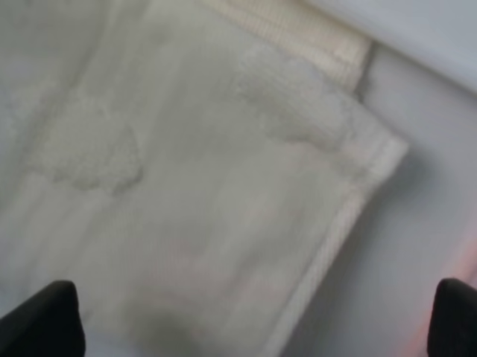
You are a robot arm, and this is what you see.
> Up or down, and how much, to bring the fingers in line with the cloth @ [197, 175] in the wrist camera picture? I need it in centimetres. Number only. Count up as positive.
+1.5
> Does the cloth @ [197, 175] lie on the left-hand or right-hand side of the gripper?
left
